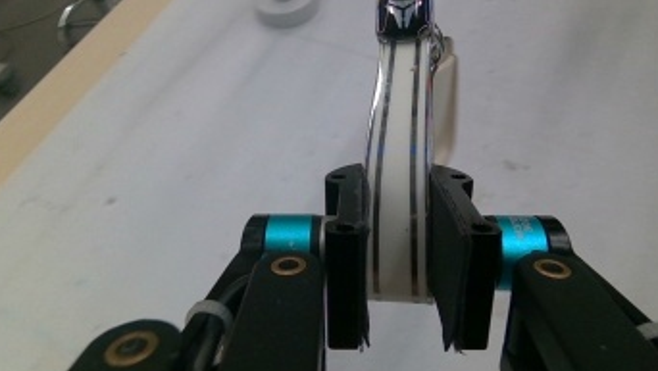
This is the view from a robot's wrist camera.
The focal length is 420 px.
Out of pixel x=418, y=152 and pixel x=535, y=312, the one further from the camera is pixel x=418, y=152.
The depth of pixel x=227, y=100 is 33.9 cm.
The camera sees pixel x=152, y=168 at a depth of 32.0 cm.
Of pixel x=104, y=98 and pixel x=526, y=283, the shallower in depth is pixel x=526, y=283.
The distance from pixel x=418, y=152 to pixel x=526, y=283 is 3.9 cm.
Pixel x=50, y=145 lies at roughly 34.5 cm from the camera.
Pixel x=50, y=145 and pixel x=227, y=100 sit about 14.6 cm from each other.
